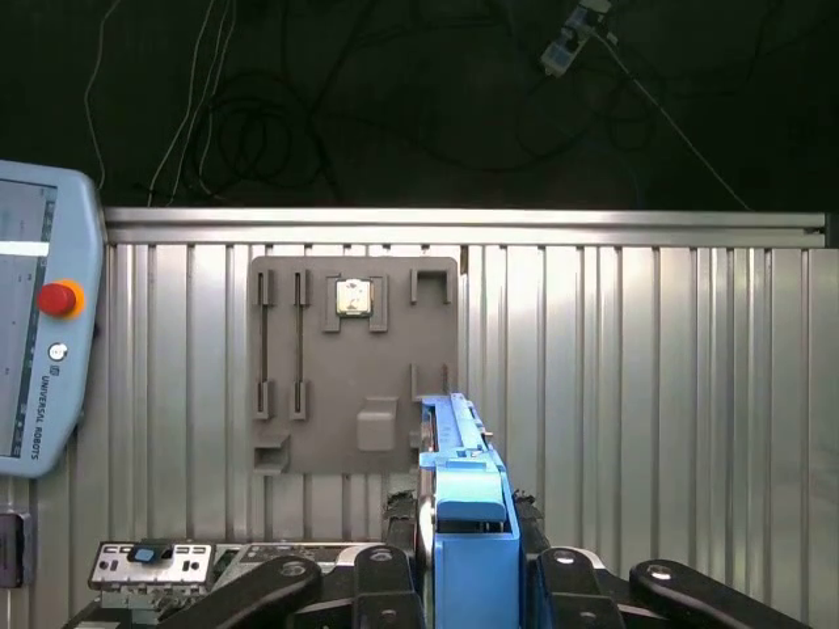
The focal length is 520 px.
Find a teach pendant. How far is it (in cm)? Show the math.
Location: (39, 328)
Edges: (51, 167), (51, 468)
Size in the image = 468 - 167 = 301 px
Real size ≈ 28.6 cm
Distance from the camera = focal length × real size / size in the image = 520 × 28.6 / 301 = 49.4 cm
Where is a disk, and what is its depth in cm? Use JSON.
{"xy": [459, 459], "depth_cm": 15.3}
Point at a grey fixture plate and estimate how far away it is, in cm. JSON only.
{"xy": [354, 367], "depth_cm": 51.9}
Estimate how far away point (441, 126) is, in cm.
135.9
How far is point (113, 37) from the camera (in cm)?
136.5
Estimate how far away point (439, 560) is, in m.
0.126
